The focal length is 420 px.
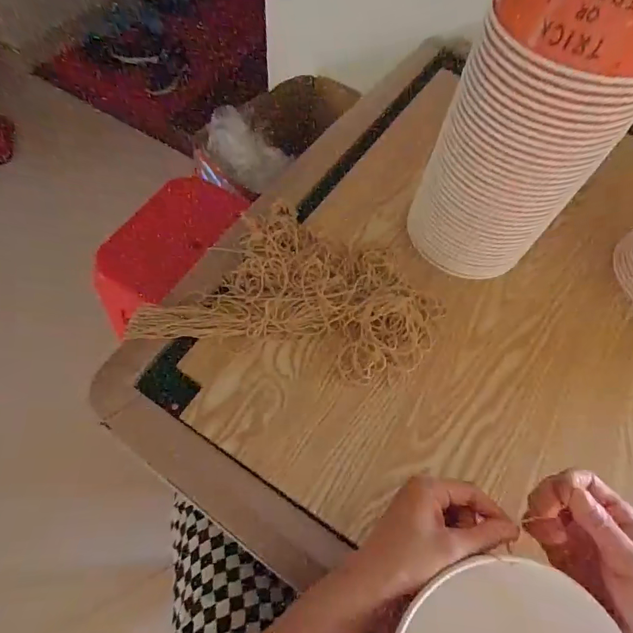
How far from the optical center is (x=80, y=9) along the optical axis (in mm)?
678

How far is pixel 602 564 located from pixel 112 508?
1.700 feet

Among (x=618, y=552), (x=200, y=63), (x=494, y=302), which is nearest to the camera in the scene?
(x=618, y=552)

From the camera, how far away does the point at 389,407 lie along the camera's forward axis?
1.537 ft

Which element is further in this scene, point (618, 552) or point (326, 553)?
point (326, 553)

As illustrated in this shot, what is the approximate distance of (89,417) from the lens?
1.596 feet

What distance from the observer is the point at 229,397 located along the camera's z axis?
46.4 centimetres

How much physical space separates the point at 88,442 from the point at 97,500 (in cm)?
7.7

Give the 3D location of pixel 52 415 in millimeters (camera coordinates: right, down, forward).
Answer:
(-268, 101, 430)

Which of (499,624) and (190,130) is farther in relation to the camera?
(190,130)

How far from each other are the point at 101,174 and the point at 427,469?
71.3 centimetres

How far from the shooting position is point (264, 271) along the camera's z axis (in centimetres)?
50.6

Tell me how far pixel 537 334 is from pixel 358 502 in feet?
0.994

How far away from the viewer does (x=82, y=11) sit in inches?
26.82

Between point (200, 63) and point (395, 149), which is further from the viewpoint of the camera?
point (200, 63)

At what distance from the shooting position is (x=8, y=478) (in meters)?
0.383

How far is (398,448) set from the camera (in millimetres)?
451

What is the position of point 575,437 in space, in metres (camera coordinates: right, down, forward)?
(0.287, 0.134, 0.466)

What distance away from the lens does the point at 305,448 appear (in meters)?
0.444

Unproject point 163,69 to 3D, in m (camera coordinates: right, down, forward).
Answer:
(-0.289, -0.468, 0.812)

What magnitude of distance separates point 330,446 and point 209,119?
0.749 m

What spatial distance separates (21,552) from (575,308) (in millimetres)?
685

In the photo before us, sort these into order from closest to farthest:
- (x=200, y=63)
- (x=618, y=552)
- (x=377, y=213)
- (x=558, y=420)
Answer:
(x=618, y=552) < (x=558, y=420) < (x=377, y=213) < (x=200, y=63)
